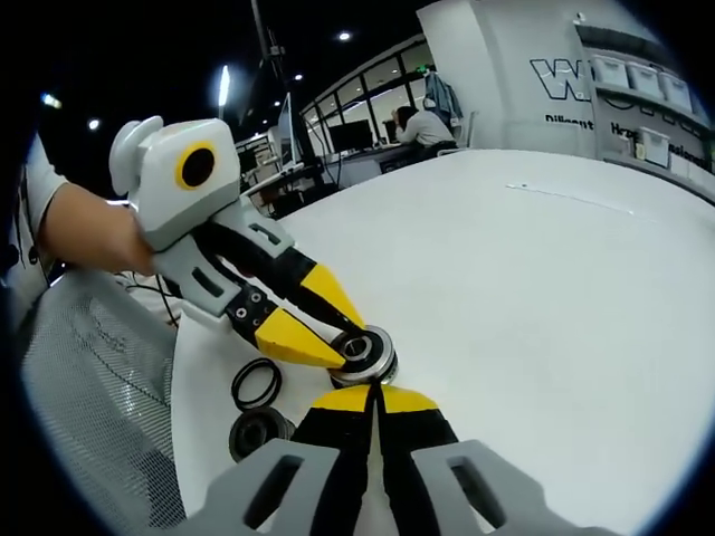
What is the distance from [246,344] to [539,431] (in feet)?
0.745

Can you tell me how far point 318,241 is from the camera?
35.6cm

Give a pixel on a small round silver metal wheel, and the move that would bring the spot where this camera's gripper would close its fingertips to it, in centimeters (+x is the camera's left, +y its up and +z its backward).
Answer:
[371,353], offset (0.2, 1.8, -0.1)

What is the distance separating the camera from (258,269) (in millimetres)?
141

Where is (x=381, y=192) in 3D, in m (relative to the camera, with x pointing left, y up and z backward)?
(-0.031, 0.186, -0.517)

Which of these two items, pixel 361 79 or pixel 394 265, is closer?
pixel 394 265

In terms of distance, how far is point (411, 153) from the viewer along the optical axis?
189.3 cm

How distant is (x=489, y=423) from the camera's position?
0.284ft

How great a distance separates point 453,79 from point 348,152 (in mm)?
1401

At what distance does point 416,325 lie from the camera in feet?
0.522

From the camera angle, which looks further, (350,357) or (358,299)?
(358,299)

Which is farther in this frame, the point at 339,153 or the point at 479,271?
the point at 339,153

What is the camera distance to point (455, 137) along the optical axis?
1914 mm

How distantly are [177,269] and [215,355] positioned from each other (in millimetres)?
126

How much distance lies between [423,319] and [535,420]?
10.2 cm

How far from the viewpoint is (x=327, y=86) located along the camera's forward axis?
11.043ft

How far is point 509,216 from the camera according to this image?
0.261 metres

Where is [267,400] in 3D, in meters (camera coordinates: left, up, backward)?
(0.067, -0.084, -0.132)
